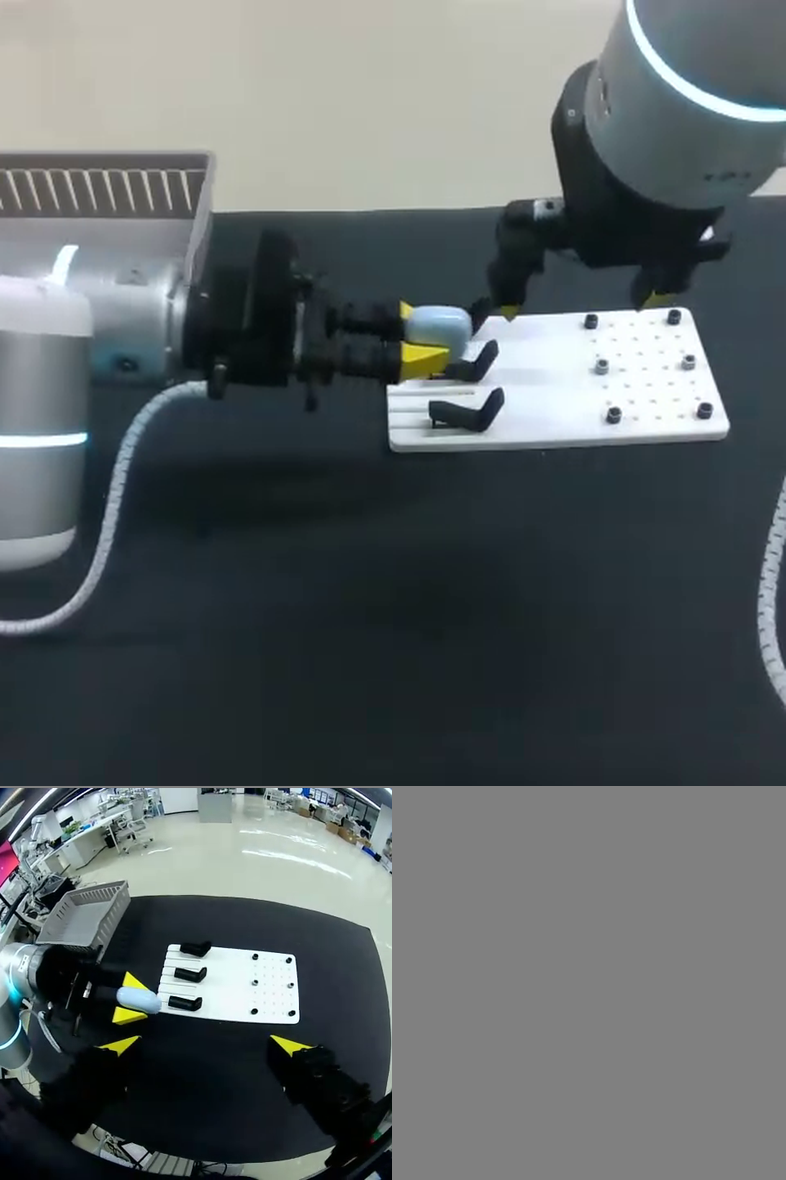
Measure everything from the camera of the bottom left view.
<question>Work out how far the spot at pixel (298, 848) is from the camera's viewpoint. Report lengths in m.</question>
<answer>The spot at pixel (298, 848) sits about 1.825 m away.</answer>
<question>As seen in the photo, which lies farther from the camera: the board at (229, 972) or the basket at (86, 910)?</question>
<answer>That would be the basket.</answer>
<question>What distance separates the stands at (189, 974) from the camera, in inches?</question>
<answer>Somewhere near 13.4 in.</answer>
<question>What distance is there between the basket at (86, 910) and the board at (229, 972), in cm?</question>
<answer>Approximately 57.7 cm.</answer>
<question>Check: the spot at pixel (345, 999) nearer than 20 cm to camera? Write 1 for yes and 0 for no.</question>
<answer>0</answer>
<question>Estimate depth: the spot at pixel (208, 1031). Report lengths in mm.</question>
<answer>The camera is 324 mm from the spot at pixel (208, 1031).</answer>
